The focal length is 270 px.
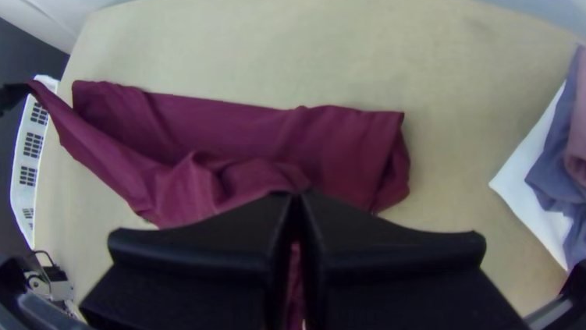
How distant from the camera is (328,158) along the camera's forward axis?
0.232m

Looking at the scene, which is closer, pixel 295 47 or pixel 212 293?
pixel 212 293

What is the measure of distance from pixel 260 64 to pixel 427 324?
1.008 feet

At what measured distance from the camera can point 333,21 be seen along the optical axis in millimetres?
274

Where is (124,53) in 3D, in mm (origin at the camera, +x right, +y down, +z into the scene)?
(-319, -195, 397)

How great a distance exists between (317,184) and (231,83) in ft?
0.546

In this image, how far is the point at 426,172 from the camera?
0.756 feet

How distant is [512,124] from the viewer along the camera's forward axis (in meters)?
0.202

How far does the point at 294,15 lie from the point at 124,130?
0.307 meters

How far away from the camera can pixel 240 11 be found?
31.8 centimetres

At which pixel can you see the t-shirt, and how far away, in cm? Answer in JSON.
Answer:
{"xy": [219, 123], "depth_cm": 30.3}

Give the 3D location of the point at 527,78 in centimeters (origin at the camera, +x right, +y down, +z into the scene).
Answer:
(25.5, -8.1, 19.6)

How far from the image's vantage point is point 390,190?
0.731ft

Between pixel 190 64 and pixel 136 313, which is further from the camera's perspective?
pixel 190 64

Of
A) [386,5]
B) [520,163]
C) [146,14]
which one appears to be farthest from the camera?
[146,14]

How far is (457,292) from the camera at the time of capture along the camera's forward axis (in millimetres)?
36

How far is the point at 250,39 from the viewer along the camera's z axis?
0.306 m

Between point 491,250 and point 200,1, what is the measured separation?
1.652ft
